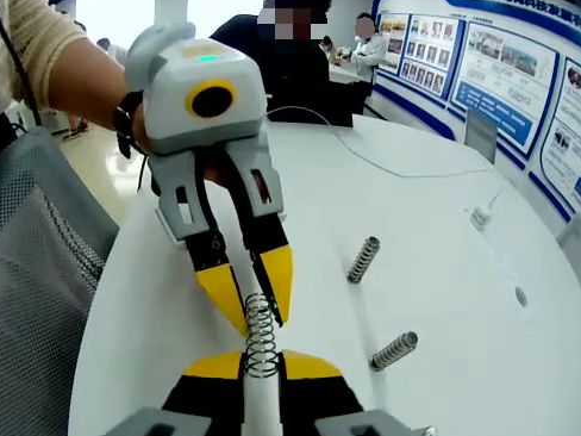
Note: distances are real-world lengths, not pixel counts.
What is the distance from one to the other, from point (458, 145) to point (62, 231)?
3.951 feet

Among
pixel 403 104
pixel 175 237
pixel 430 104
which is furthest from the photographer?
pixel 403 104

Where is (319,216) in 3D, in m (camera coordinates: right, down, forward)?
(0.038, -0.002, 0.328)

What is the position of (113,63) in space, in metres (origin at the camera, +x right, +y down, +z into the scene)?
(-0.183, -0.174, 0.183)

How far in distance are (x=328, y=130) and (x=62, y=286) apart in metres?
0.602

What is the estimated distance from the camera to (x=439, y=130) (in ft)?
7.799

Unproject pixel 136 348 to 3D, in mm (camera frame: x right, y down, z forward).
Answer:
(-125, 107, 157)

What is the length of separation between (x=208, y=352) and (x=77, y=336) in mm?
165

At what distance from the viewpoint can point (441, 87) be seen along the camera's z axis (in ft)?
7.259

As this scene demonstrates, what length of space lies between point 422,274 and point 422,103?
3159 mm

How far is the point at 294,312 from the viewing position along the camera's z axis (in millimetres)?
216

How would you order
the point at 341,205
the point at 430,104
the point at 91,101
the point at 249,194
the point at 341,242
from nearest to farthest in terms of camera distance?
the point at 249,194
the point at 91,101
the point at 341,242
the point at 341,205
the point at 430,104

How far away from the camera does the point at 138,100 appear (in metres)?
0.180

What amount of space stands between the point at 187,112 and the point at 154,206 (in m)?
0.212

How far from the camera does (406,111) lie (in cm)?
292.2

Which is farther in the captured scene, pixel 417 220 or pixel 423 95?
pixel 423 95

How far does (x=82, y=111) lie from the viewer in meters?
0.188

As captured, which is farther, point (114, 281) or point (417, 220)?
point (417, 220)

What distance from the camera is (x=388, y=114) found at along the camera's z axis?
3349 millimetres

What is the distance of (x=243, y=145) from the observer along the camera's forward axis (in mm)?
168

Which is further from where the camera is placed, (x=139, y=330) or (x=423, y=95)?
(x=423, y=95)

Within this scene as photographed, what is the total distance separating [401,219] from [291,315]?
23.6 centimetres

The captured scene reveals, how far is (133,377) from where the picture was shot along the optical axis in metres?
0.138
